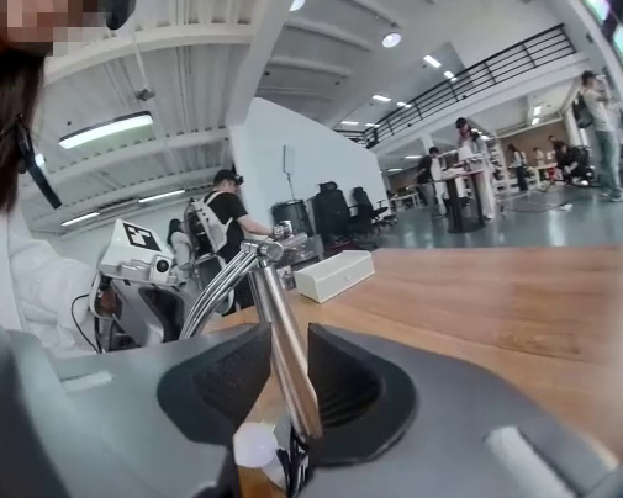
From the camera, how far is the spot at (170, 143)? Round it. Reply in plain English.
The depth is 230 centimetres.
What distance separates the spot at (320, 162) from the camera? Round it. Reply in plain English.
The depth is 379 centimetres.
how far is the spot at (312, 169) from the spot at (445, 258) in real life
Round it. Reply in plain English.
Straight line: 348 centimetres.
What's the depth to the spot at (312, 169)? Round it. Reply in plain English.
It's 364 centimetres away.
